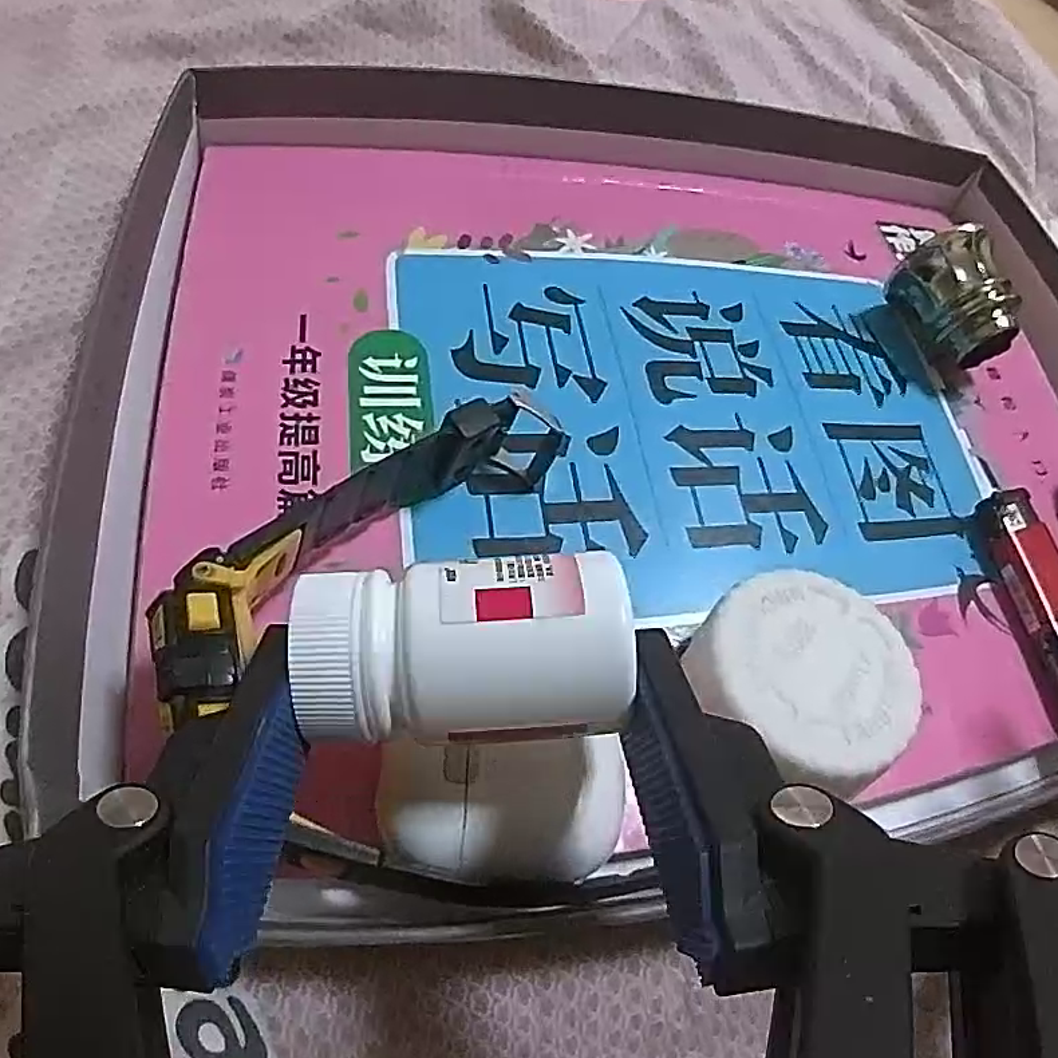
<question>Find the tray. Give the pixel, then the depth in meters.</question>
<answer>114,389, 0.170 meters</answer>
<question>From the image, estimate how long the white pill bottle at 476,650 really is. Measure in meters.</question>
<answer>0.046 meters</answer>
<question>Locate the pink book and estimate the distance from the camera (meters).</question>
<answer>275,241, 0.224 meters</answer>
